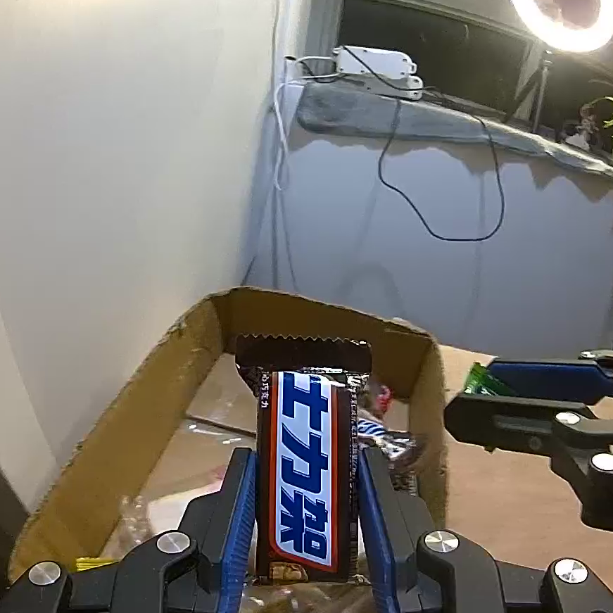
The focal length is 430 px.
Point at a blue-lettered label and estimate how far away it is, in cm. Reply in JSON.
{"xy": [305, 445], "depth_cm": 11.2}
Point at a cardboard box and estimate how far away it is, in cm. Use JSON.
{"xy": [110, 466], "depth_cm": 20.1}
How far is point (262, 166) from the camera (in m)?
0.64
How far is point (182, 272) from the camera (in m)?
0.39
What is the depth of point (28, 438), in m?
0.16
